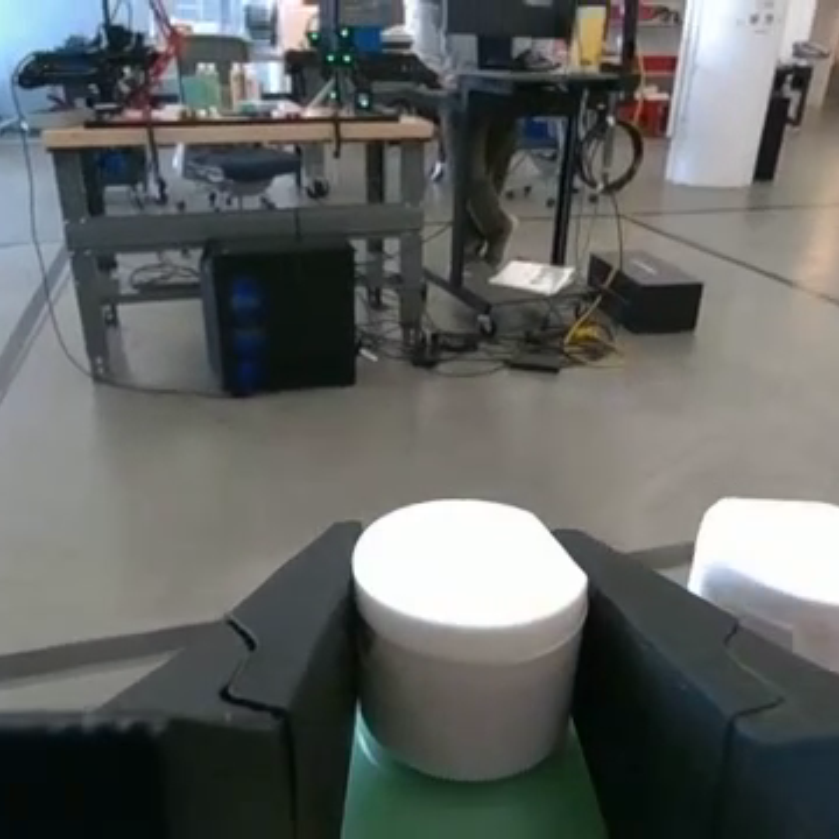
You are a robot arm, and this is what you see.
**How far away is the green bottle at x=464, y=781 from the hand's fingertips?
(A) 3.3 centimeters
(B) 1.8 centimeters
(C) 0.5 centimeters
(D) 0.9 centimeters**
A

